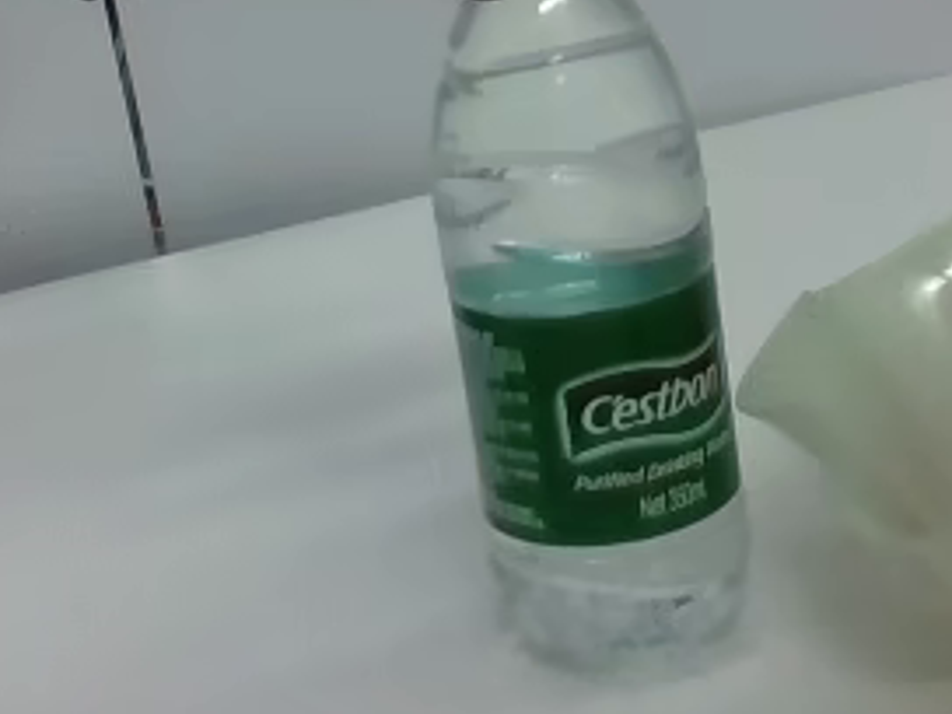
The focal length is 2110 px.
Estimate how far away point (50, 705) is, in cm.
50.5
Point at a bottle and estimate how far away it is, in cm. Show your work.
Position in the image: (572, 197)
Edge pixels: (450, 273), (707, 241)
Size in the image = √((707 − 450)² + (273 − 241)²) = 259 px
Real size ≈ 5.9 cm
Depth = focal length × real size ÷ size in the image = 2110 × 5.9 ÷ 259 = 48.1 cm
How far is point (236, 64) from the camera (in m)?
0.887
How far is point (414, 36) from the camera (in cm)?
90.0
